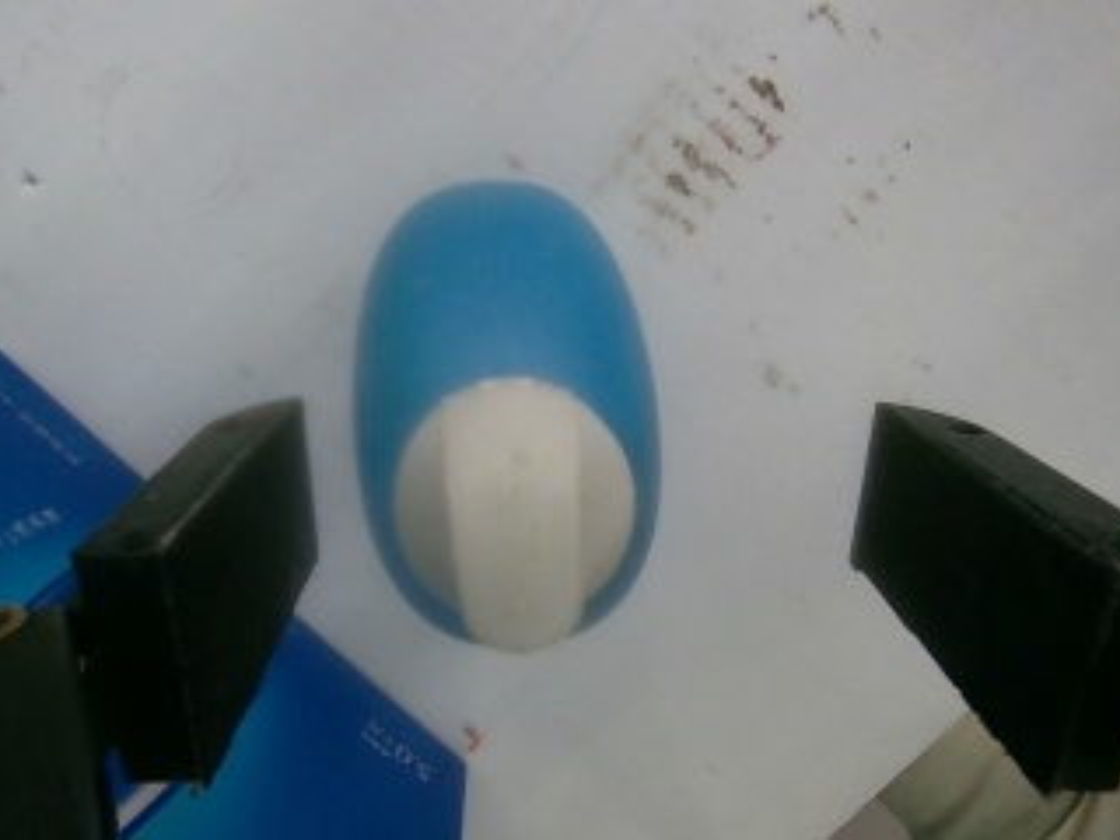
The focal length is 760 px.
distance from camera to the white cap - 95 mm.
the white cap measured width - 31 mm.
